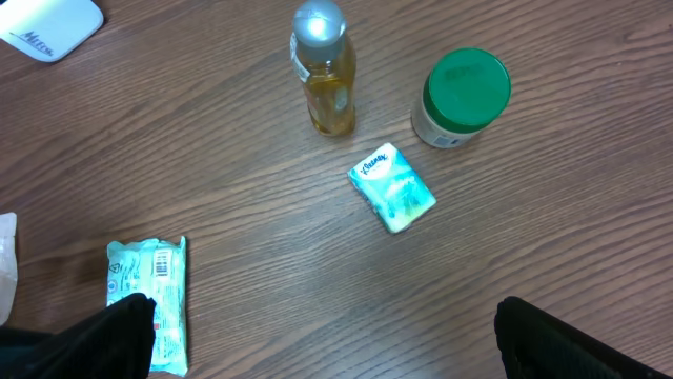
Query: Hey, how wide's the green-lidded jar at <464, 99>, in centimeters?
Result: I'd estimate 6.0 centimeters.
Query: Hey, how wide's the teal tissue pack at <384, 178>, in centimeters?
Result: I'd estimate 7.3 centimeters.
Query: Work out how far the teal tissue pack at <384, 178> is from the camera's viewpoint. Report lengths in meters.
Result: That's 0.322 meters.
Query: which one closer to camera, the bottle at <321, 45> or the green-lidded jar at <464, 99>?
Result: The bottle is closer.
